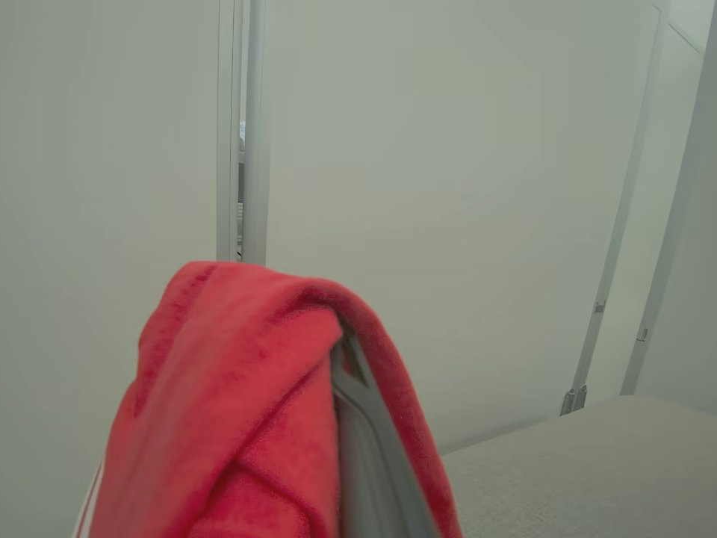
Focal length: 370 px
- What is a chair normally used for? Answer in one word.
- Sitting
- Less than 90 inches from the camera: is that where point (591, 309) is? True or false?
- True
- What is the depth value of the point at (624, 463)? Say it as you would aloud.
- Twenty inches
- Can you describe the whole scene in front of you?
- A red cloth hangs over a grey frame in the foreground. Behind it are plain, pale panels with metal-coloured edges and a narrow gap between two of them. A flat grey surface extends at the lower right.
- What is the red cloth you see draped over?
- The red cloth is draped over the top of a grey object that looks like a chair back.
